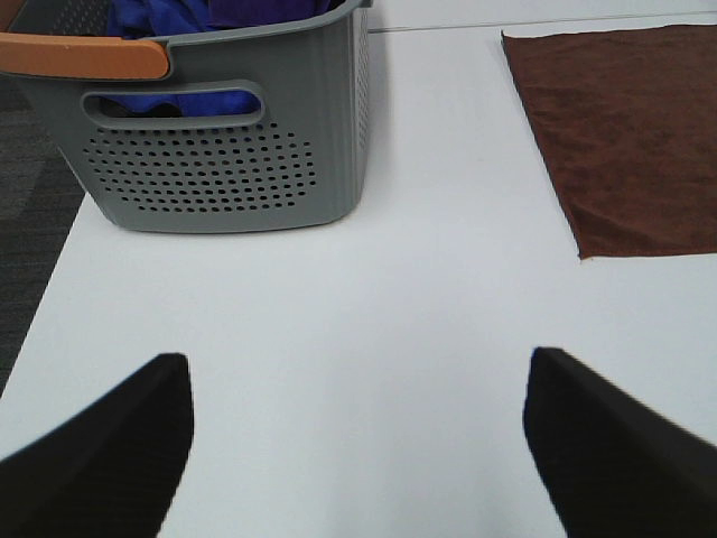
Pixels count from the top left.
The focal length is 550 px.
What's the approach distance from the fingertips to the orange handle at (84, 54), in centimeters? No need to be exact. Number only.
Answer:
26
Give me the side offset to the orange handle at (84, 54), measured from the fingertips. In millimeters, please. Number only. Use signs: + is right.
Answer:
-160
